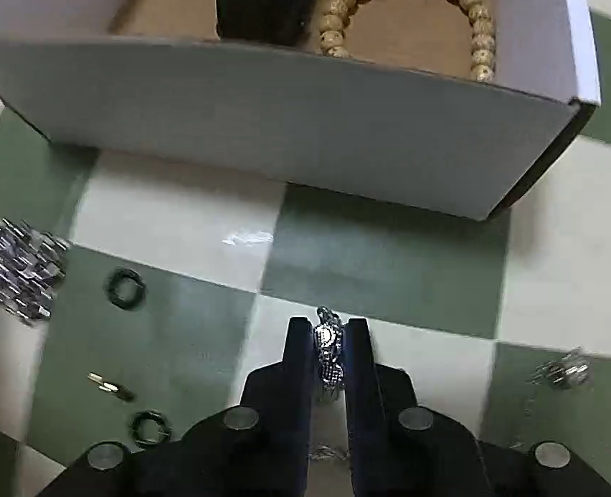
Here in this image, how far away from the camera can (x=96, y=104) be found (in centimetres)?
11.6

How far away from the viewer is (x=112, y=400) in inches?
5.16

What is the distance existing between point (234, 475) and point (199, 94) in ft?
0.27

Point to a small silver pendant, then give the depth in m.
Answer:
[563, 372], 0.120 m

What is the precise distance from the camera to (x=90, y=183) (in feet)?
0.50

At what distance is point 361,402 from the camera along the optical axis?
0.09 meters

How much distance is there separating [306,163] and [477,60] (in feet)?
0.26

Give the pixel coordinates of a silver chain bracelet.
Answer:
(328,356)

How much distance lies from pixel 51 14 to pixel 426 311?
6.85 inches

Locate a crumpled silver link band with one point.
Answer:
[19, 269]

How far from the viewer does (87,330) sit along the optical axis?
0.14 m

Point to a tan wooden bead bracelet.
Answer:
(412, 14)

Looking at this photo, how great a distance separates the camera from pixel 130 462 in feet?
0.23

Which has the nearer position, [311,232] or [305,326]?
[305,326]

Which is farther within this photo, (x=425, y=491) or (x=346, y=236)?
(x=346, y=236)

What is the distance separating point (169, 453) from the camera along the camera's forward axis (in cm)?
7.5

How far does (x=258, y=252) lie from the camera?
0.458 ft

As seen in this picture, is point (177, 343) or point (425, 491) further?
point (177, 343)

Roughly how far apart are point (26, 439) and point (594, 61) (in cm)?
20.4

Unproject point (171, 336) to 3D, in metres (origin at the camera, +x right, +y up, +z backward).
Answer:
(-0.043, -0.028, -0.135)

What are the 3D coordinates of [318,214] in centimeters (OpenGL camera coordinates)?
(0.4, 1.1, -14.1)
